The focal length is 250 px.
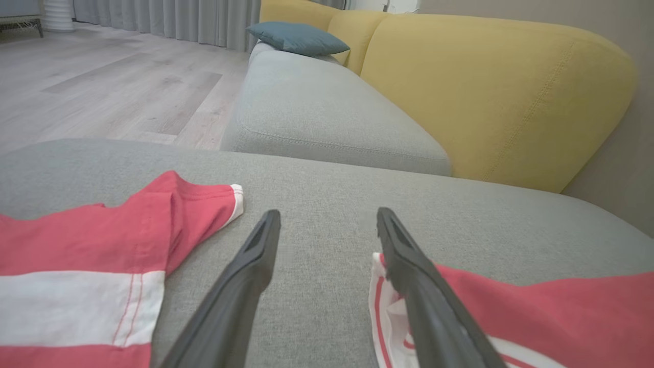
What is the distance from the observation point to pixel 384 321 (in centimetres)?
16.0

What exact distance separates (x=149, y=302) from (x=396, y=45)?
1238 mm

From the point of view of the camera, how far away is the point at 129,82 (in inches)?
56.87

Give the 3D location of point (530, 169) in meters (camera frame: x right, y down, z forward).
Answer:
(0.494, -0.061, 0.593)

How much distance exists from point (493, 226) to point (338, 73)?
3.243 ft

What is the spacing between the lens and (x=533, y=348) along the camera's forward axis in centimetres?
14.5

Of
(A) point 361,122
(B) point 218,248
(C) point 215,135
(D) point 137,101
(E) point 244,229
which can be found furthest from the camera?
(D) point 137,101

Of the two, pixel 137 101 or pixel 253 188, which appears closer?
pixel 253 188

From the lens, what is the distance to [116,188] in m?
0.23

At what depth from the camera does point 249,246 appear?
0.277 ft

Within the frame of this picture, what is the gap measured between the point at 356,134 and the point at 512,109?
0.35 m

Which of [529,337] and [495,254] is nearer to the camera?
[529,337]

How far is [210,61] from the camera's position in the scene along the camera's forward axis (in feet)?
7.61

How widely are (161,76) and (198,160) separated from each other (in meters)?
1.84

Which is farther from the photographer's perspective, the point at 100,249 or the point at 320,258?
the point at 320,258

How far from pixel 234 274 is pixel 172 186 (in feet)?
0.48

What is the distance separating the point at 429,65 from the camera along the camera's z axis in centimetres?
83.6

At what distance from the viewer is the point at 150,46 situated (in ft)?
7.61

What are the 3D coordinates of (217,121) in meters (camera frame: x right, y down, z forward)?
(-0.564, -0.375, 1.274)

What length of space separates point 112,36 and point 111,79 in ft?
5.09

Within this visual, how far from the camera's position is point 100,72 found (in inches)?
58.69

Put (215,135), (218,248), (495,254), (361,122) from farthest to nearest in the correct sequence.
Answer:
(215,135)
(361,122)
(495,254)
(218,248)

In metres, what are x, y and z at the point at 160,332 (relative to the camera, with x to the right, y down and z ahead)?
(-0.095, 0.078, 0.137)
